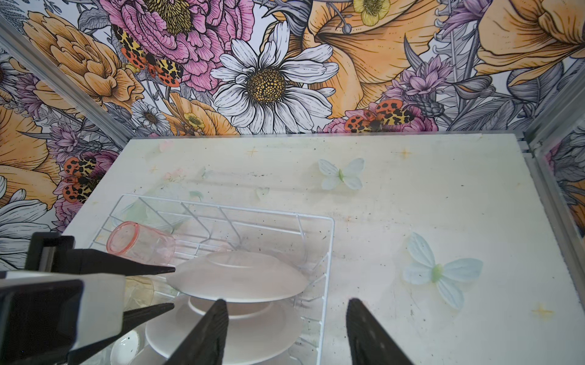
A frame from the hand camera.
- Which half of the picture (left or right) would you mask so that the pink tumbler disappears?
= left
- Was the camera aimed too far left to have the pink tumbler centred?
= no
